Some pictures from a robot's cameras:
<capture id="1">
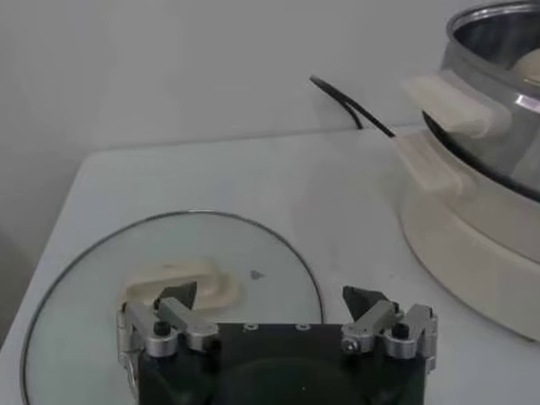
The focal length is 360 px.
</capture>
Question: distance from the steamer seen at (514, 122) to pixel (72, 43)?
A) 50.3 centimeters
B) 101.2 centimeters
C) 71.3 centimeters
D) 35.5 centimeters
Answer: A) 50.3 centimeters

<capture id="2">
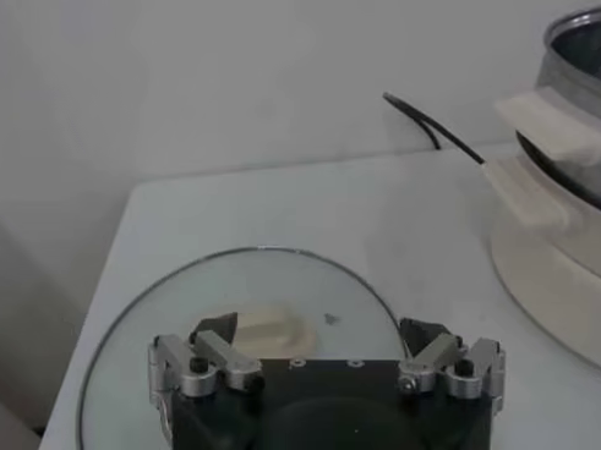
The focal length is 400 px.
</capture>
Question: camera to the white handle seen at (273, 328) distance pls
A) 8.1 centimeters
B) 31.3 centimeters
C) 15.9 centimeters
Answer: B) 31.3 centimeters

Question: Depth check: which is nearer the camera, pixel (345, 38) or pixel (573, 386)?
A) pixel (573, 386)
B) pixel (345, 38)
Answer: A) pixel (573, 386)

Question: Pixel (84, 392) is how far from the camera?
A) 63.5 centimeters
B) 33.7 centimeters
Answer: B) 33.7 centimeters

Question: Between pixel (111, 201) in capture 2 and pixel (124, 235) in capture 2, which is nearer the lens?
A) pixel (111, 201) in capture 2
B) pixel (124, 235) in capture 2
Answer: B) pixel (124, 235) in capture 2

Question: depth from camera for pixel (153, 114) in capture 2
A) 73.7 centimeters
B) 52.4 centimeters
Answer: B) 52.4 centimeters

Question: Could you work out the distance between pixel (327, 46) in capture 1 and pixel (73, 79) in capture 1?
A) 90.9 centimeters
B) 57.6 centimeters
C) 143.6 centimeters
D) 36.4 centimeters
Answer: D) 36.4 centimeters

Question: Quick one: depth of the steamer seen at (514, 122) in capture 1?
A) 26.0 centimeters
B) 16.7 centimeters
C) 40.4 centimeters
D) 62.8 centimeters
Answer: A) 26.0 centimeters

